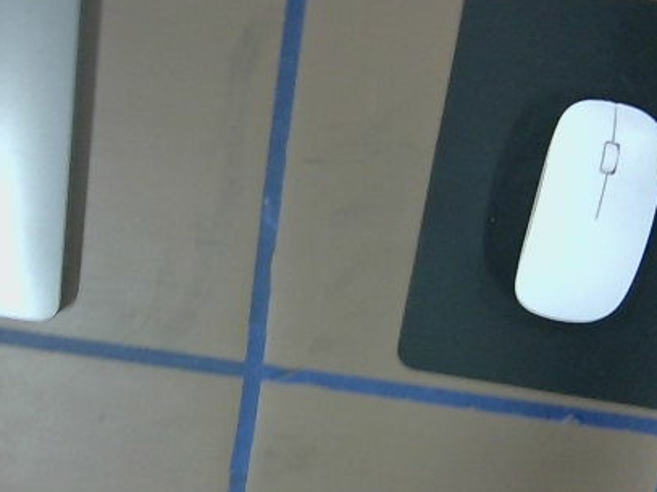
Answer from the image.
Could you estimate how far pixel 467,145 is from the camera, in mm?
386 mm
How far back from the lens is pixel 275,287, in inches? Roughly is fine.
16 in
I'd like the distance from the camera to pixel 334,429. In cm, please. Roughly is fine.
42 cm
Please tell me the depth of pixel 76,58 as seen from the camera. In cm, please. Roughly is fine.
38 cm
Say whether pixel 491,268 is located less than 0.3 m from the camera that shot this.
no
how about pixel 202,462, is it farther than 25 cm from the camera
yes
